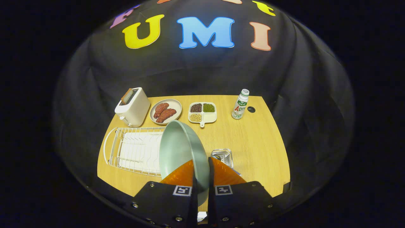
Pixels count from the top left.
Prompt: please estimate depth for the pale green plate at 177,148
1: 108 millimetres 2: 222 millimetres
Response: 2

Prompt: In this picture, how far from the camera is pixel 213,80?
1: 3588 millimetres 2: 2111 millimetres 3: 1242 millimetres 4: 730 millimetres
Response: 4

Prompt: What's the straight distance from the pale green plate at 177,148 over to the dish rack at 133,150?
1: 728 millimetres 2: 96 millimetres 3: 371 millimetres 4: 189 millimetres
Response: 3

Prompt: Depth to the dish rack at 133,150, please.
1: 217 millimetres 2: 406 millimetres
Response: 2

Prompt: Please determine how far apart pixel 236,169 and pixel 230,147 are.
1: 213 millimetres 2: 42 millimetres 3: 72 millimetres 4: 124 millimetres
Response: 4

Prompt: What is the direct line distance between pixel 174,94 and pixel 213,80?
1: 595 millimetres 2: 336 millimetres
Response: 2

